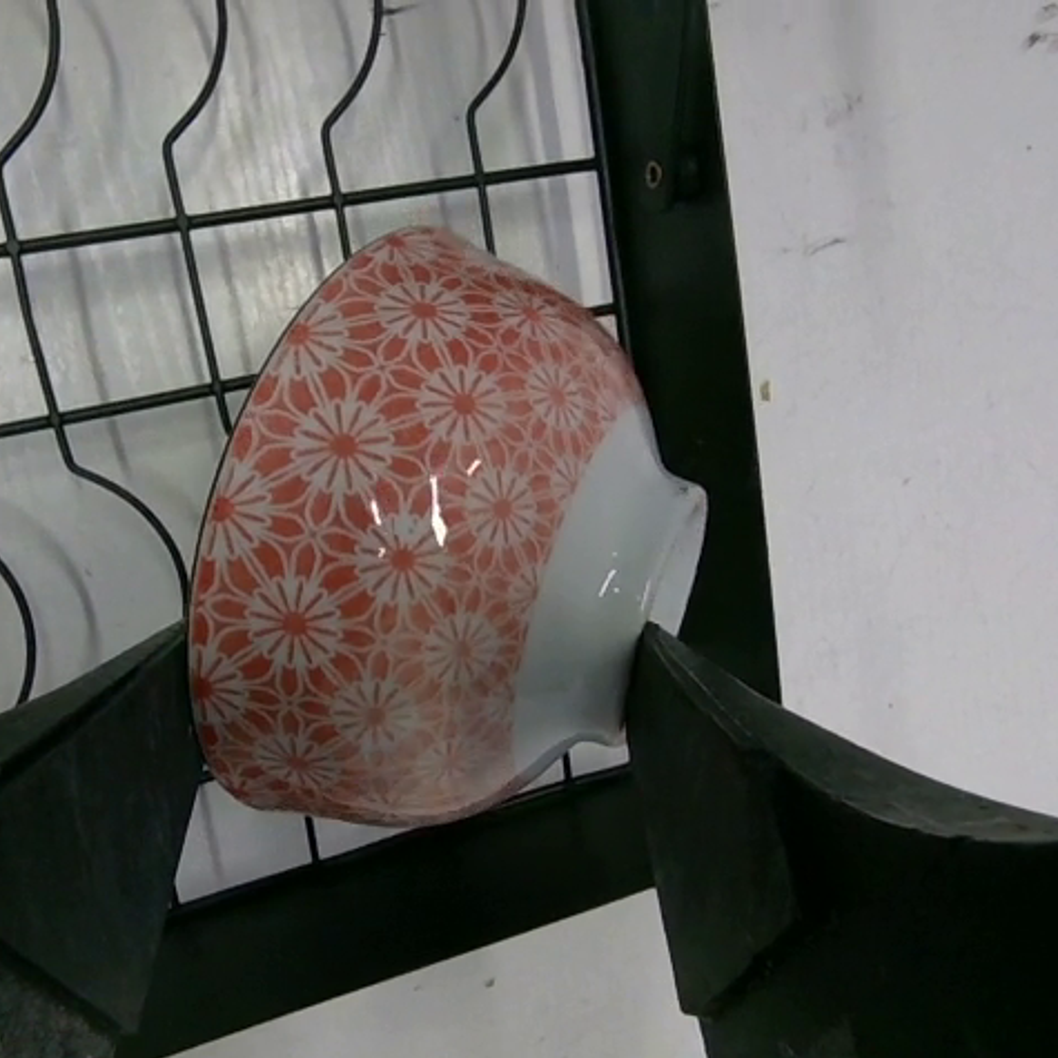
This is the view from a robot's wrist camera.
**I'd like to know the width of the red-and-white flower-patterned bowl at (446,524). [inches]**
Close to 2.7 inches.

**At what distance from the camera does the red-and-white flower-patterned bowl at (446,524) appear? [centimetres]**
12.1 centimetres or so.

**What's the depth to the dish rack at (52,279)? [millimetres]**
About 210 millimetres from the camera.

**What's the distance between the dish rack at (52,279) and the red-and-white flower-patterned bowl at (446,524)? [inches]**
Approximately 5.7 inches.

